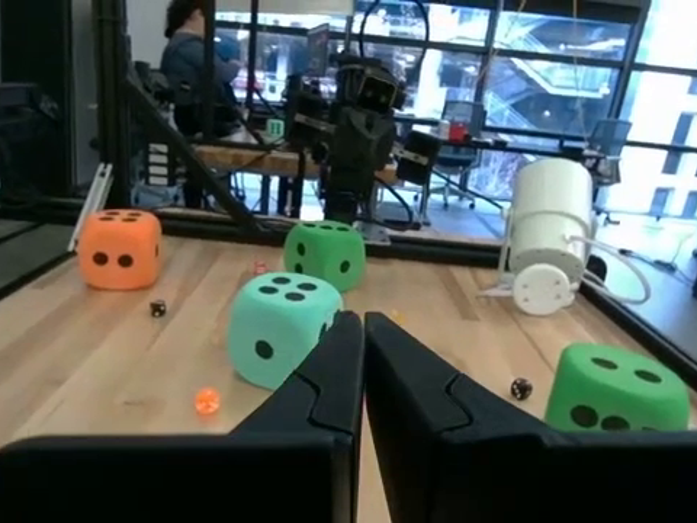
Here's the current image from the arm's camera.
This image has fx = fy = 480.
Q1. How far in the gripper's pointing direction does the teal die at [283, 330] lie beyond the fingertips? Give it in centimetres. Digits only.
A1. 23.8

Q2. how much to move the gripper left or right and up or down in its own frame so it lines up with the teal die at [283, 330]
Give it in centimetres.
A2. left: 4.6 / down: 12.9

